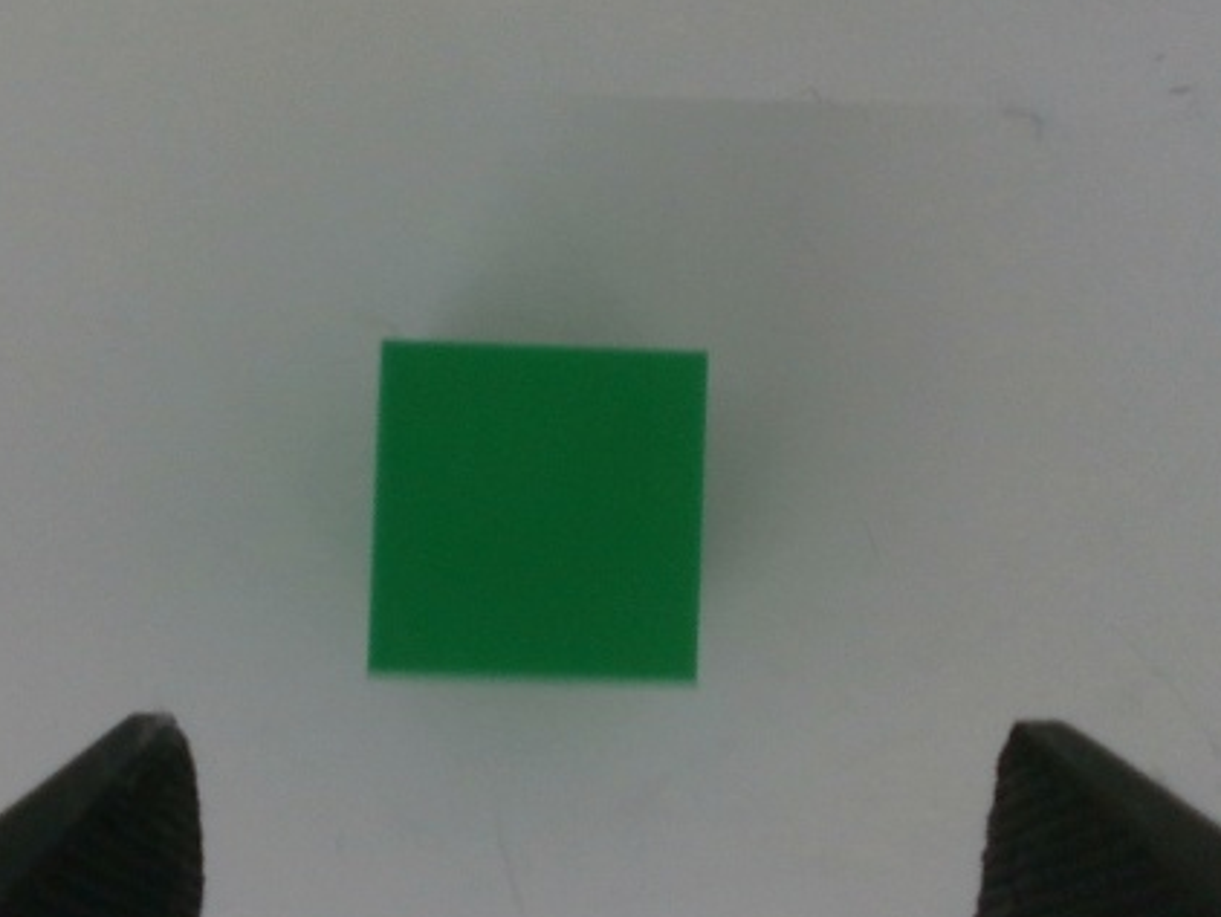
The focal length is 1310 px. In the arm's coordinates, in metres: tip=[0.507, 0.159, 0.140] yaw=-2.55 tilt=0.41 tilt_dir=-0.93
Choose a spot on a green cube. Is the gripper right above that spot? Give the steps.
Green cube: at (542, 510)
Going straight down, the gripper lands at: (576, 697)
Error right in the image ≈ -0.005 m
Error up in the image ≈ 0.029 m
Image right, in the arm's axes = (cos(yaw), sin(yaw)) = (cos(-2.55), sin(-2.55)) = (-0.830, -0.558)
Image up, in the arm's axes = (-sin(yaw), cos(yaw)) = (0.558, -0.830)
Move = error right · image right + error up · image up = -0.005 · (-0.830, -0.558) + 0.029 · (0.558, -0.830) = (0.020, -0.021) m
New position = tip + move = (0.507, 0.159) + (0.020, -0.021) = (0.527, 0.138) m
Distance to move = √(0.020² + (-0.021)²) = 0.029 m
Lined up (within 0.02 m)? 0.029 ≥ 0.02, so no
